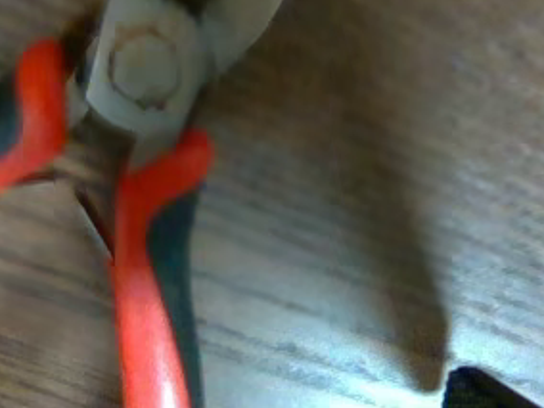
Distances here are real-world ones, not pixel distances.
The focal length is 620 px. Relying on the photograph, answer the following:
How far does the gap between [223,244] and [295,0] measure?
0.111 ft

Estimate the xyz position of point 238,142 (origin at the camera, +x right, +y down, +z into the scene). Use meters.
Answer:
(-0.005, -0.008, 0.081)

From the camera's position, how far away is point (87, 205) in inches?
3.24

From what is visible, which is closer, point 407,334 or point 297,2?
point 297,2

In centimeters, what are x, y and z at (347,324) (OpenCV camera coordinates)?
(1.1, 1.8, 9.5)

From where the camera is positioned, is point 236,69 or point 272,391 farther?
point 272,391

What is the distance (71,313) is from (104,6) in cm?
4.4

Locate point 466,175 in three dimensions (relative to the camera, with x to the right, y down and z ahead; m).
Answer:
(0.026, -0.004, 0.087)

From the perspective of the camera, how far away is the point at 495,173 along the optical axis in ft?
0.286

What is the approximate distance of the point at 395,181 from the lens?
86 mm

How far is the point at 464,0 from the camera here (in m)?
0.077

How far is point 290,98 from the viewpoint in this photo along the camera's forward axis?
3.13 inches

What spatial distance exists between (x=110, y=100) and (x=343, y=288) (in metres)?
0.043

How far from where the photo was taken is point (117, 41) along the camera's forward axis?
0.225ft

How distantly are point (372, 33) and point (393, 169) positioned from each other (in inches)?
0.73

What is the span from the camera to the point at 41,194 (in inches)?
3.18

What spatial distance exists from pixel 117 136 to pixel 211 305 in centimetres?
2.9

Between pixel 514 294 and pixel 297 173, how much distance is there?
38mm

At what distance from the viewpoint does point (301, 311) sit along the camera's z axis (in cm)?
9.3

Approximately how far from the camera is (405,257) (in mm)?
91
